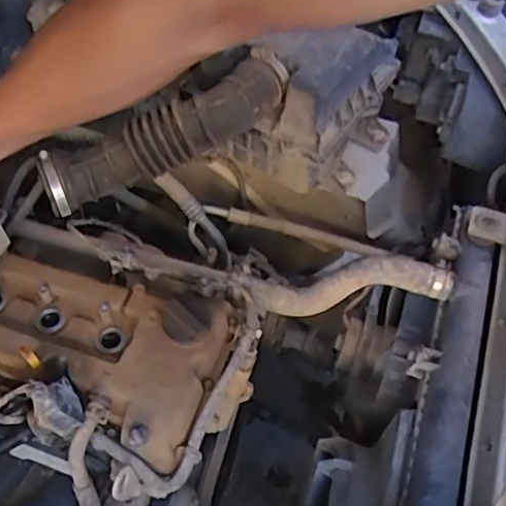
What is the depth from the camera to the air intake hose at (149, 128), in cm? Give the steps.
Edges: (44, 190), (287, 75)
True span across the line of sight ≈ 34.0 cm
Span in pixels = √((287 − 44)² + (190 − 75)²) = 269 px
Focal length ≈ 580 px
Distance = focal length × true span / span in pixels = 580 × 34.0 / 269 = 73.3 cm
